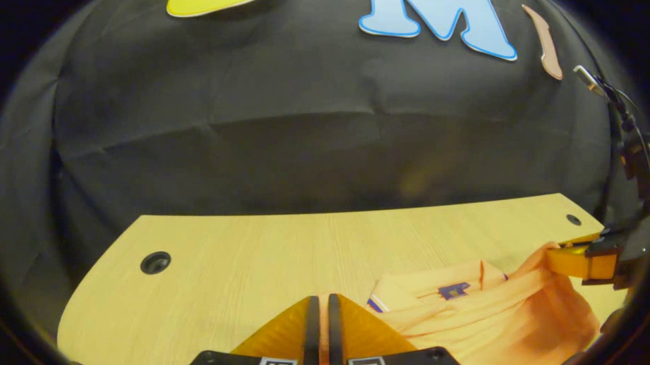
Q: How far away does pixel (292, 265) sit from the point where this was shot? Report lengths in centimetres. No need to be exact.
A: approx. 27 centimetres
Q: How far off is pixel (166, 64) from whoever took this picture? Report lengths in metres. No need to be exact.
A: approx. 0.32 metres
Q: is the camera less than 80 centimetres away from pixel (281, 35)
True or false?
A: true
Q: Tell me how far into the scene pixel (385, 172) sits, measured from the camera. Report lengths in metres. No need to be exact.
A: approx. 0.42 metres
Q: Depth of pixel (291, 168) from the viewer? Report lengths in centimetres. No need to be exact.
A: approx. 42 centimetres
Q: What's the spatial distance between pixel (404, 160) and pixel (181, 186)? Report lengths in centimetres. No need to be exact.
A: approx. 47 centimetres
